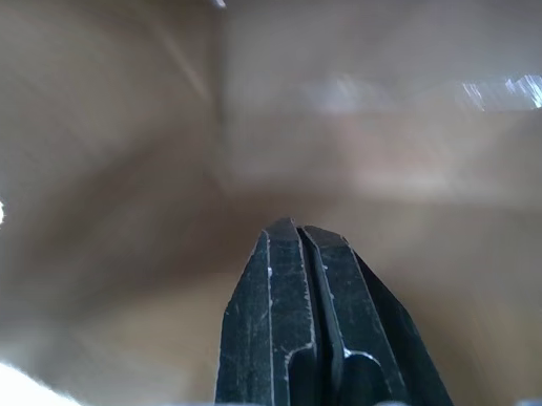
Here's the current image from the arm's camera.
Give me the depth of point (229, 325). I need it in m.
0.060 meters

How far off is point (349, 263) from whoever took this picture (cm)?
7.4 centimeters

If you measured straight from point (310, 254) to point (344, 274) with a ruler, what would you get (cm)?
0.8 centimeters

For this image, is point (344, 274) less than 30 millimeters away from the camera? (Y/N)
N

